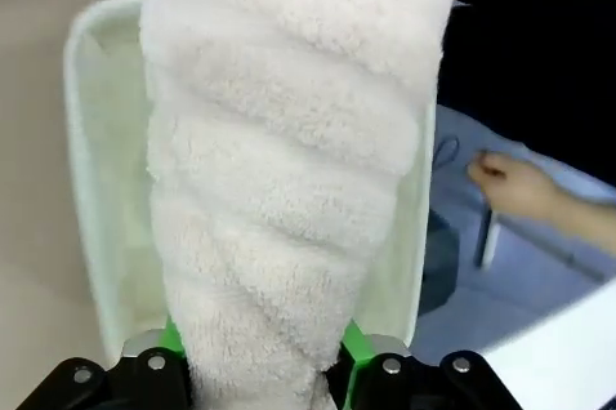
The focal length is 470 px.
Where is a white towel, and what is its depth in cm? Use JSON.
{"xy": [294, 21], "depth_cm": 8.6}
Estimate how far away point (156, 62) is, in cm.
10.0
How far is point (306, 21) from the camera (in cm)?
8.5
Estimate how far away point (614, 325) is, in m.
0.87
